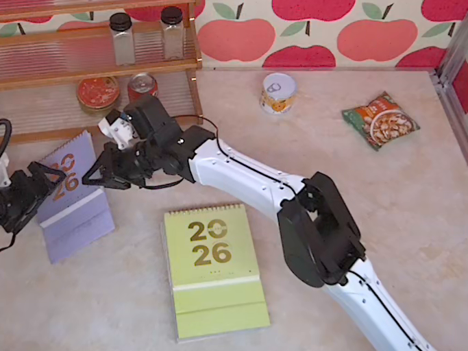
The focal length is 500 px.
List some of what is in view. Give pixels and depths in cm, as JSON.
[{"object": "green orange snack packet", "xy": [379, 122], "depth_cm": 109.3}, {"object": "white yellow food can", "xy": [278, 88], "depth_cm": 111.3}]
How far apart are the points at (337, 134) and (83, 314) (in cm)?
64.5
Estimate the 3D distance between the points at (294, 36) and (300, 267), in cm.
67.5
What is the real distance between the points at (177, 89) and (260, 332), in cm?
56.9
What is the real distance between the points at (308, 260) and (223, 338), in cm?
28.9
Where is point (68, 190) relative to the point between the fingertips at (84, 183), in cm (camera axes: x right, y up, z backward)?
-3.4, -1.6, -1.4
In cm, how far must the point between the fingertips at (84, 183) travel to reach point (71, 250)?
12.4
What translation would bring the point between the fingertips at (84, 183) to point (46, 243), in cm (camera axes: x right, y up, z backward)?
-7.3, -11.2, -0.5
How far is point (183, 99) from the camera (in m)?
1.178
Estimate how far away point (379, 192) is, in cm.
101.6
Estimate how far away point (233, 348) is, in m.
0.828
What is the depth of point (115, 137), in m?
0.908
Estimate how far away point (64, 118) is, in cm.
113.3
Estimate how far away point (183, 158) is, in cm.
77.2
